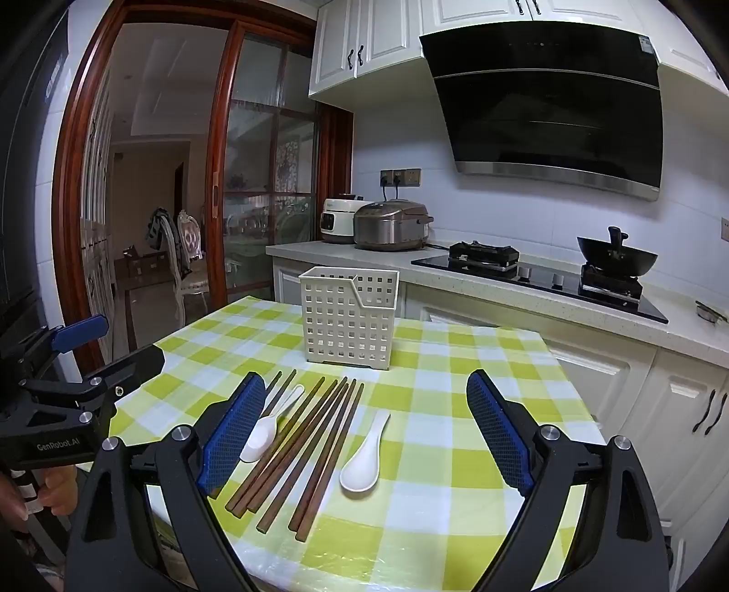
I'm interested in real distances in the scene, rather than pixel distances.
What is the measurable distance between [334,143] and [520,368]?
1649 mm

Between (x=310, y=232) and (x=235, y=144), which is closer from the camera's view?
(x=235, y=144)

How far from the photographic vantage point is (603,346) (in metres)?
0.480

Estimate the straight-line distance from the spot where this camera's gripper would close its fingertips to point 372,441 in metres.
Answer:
0.193

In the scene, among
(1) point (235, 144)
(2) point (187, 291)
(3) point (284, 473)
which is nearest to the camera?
(3) point (284, 473)

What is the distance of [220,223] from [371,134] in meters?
0.999

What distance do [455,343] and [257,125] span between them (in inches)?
56.82

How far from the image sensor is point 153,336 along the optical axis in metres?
2.058

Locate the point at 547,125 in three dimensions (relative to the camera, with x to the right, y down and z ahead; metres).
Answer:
(0.659, -0.639, 0.717)

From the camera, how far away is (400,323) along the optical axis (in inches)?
25.69

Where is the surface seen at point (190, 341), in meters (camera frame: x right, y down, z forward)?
(-0.369, 0.084, 0.504)

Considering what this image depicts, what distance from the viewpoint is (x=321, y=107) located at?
1.443 meters

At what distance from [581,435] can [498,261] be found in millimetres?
668

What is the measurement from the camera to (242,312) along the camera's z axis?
0.685 metres

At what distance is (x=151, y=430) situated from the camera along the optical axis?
256 millimetres

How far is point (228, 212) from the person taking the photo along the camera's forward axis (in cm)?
124.5

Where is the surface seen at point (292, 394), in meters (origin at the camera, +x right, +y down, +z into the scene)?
(-0.104, 0.132, 0.375)

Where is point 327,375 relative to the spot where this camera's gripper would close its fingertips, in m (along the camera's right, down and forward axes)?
(-0.062, 0.081, 0.304)

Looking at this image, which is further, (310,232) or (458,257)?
(310,232)

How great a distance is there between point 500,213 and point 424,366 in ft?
3.165

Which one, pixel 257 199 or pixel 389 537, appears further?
pixel 257 199

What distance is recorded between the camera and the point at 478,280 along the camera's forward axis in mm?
690

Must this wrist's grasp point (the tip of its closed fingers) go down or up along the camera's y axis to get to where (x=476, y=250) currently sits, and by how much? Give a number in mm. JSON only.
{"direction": "up", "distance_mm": 208}

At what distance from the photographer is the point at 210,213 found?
1149 mm

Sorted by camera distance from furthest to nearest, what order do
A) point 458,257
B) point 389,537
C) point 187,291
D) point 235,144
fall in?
point 187,291
point 235,144
point 458,257
point 389,537

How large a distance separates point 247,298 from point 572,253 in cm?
124.0

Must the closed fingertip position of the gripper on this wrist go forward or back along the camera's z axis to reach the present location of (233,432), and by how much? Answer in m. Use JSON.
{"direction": "back", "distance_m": 0.046}
